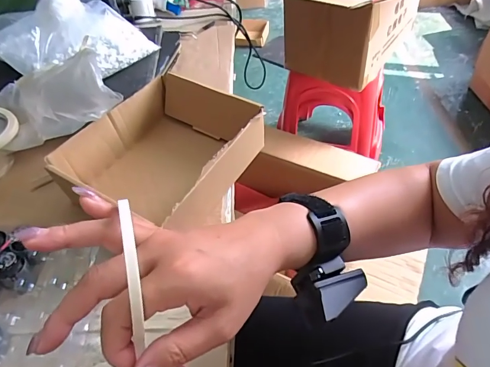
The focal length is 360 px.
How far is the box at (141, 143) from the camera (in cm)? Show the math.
Endpoints: (45, 156), (223, 210)
Actual size ≈ 24.1 cm
Size in the image = sqrt((223 - 45)^2 + (210 - 156)^2) = 186 px
Depth = focal length * actual size / size in the image = 360 * 24.1 / 186 = 46.6 cm
